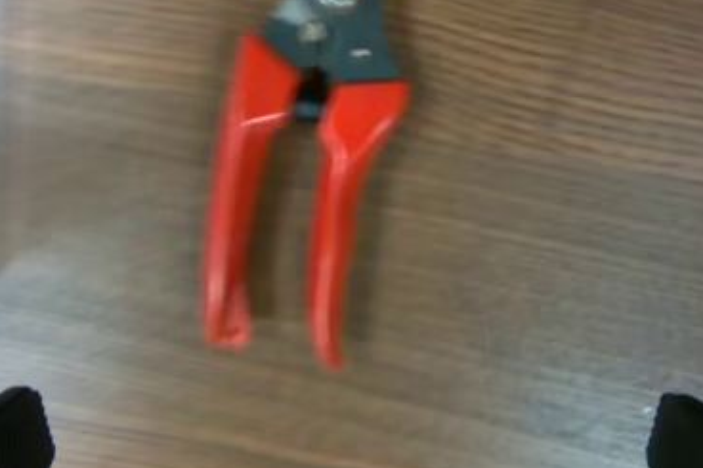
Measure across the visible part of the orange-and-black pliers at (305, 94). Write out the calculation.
Physical size ≈ 4.9 cm
Endpoints: (233, 78), (401, 117)
Size in the image = √((401 − 233)² + (117 − 78)²) = 172 px
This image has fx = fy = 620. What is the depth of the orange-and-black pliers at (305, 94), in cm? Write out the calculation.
Depth = focal length × physical size ÷ size in the image = 620 × 4.9 ÷ 172 = 17.7 cm
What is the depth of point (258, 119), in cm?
17.8
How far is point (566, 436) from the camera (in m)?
0.215
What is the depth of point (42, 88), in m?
0.196
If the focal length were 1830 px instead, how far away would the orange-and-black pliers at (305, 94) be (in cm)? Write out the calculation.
Depth = focal length × physical size ÷ size in the image = 1830 × 4.9 ÷ 172 = 52.1 cm
